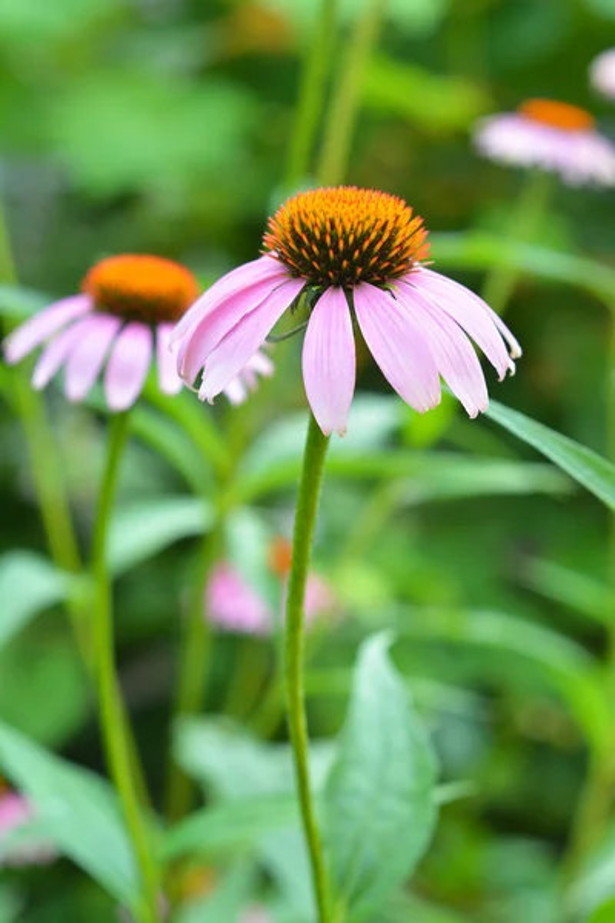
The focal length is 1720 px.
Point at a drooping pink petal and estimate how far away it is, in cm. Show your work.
Pixel: (329, 362)
Opposite edges: (329, 288), (329, 434)
Apparent size = 434 - 288 = 146 px
True size ≈ 2.9 cm
Depth = focal length * true size / apparent size = 1720 * 2.9 / 146 = 34.2 cm
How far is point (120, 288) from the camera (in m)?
0.48
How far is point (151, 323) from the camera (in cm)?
48.3
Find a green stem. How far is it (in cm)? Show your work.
Pixel: (109, 682)
Opposite edges: (114, 419), (146, 922)
Apparent size = sqrt((146 - 114)^2 + (922 - 419)^2) = 504 px
True size ≈ 14.1 cm
Depth = focal length * true size / apparent size = 1720 * 14.1 / 504 = 48.1 cm
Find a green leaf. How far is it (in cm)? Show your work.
Pixel: (377, 788)
Opposite edges: (365, 917), (386, 637)
Apparent size = sqrt((386 - 365)^2 + (917 - 637)^2) = 281 px
True size ≈ 6.9 cm
Depth = focal length * true size / apparent size = 1720 * 6.9 / 281 = 42.2 cm
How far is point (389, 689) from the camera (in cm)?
43.8
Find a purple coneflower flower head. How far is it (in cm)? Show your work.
Pixel: (346, 300)
Opposite edges: (205, 294), (506, 328)
Apparent size = sqrt((506 - 205)^2 + (328 - 294)^2) = 303 px
True size ≈ 6.3 cm
Depth = focal length * true size / apparent size = 1720 * 6.3 / 303 = 35.8 cm
